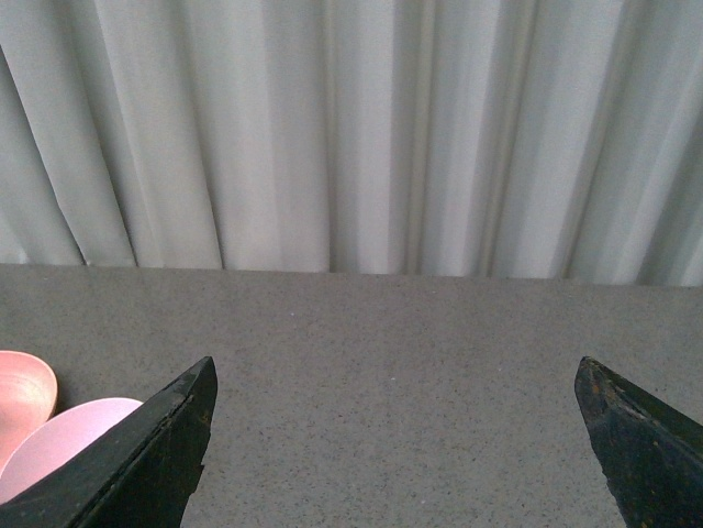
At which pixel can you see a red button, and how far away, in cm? The camera can't see the red button from here.
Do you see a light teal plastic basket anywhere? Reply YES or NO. NO.
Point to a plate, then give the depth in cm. 21,389, 47 cm
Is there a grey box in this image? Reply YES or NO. NO.
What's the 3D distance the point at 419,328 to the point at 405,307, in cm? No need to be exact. About 5 cm apart.
